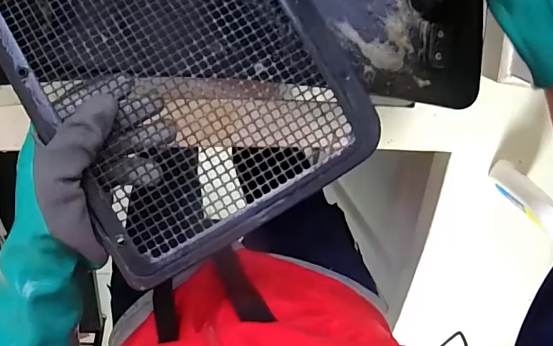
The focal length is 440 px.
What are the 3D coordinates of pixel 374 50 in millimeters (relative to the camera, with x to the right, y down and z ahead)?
(114, -135, 473)

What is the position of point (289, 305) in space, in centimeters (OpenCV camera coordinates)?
(1.7, 13.9, 45.6)

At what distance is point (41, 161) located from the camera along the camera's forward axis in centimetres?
30.5

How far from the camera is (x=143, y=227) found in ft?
1.150

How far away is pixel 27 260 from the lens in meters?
0.311

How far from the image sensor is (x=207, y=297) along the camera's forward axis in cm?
47.7

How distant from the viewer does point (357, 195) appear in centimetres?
102.9

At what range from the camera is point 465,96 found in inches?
18.31

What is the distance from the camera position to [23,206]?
0.308 meters

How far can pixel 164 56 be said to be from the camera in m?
0.355

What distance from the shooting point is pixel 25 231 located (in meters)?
0.306

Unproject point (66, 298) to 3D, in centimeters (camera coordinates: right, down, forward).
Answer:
(-17.7, 10.9, 33.5)
